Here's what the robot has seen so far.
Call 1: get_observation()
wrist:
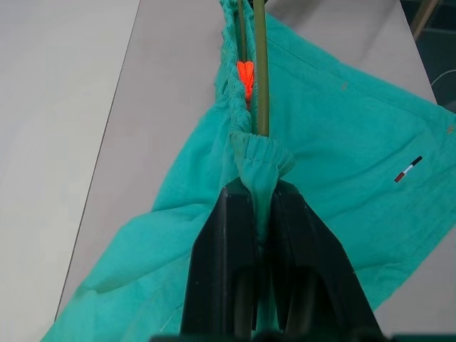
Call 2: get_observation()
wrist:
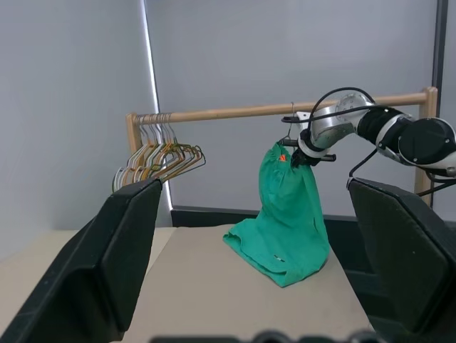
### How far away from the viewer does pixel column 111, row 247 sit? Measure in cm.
It's roughly 6.4 cm from the lens.

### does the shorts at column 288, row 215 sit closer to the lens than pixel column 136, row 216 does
no

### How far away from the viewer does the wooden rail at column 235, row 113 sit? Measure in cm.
It's roughly 74.6 cm from the lens.

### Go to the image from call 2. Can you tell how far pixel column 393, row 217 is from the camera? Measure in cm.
It's 7.7 cm away.

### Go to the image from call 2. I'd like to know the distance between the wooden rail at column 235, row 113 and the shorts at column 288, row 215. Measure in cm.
It's about 29.8 cm.

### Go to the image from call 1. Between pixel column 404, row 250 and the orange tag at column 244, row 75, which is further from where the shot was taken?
I think pixel column 404, row 250.

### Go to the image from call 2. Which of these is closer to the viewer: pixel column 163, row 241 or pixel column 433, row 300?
Pixel column 433, row 300 is closer to the camera.

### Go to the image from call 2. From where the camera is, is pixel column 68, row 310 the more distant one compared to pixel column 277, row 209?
no

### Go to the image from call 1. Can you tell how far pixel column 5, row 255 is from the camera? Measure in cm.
29.1 cm, roughly.

